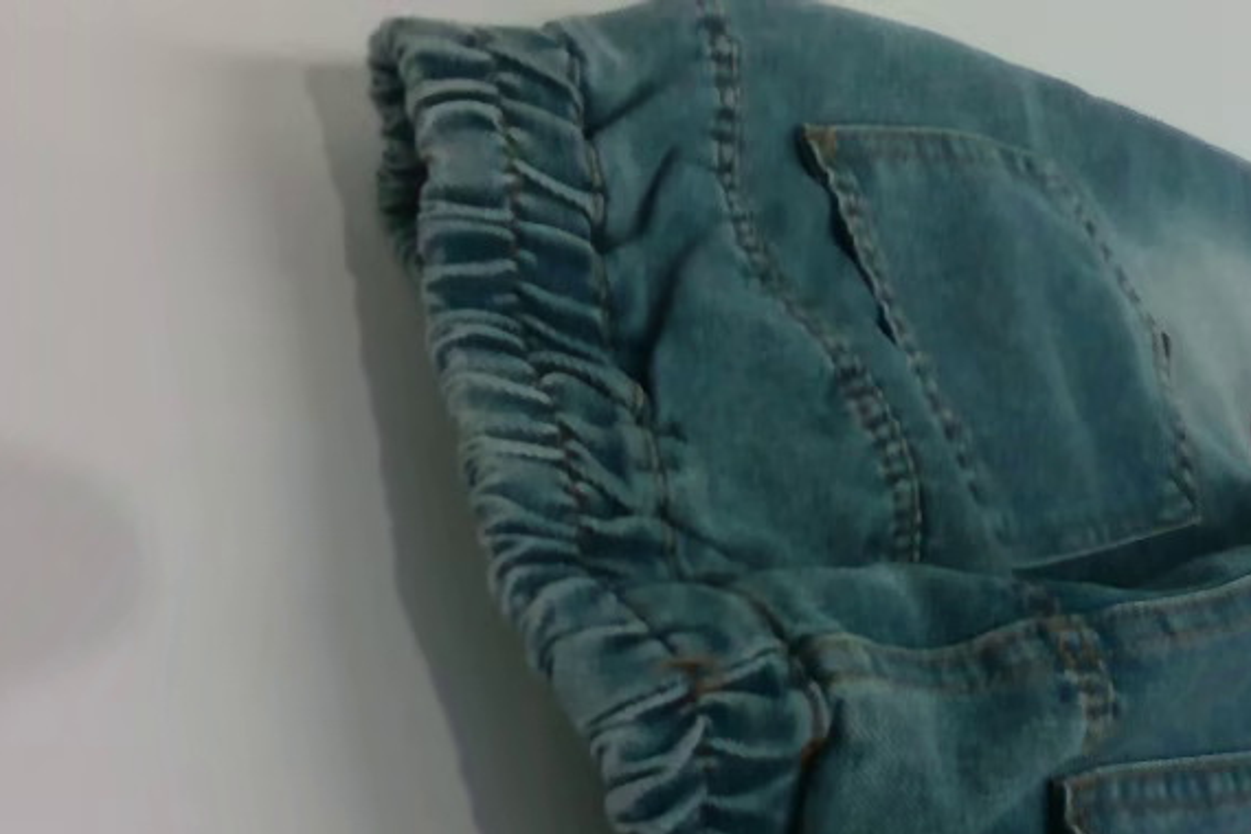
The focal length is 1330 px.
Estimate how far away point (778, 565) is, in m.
0.241
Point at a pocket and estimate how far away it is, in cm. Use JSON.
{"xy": [1019, 319], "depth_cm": 34.3}
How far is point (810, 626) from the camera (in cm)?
22.3
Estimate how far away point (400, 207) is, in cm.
24.3
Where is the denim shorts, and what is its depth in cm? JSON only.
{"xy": [927, 415], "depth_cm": 28.4}
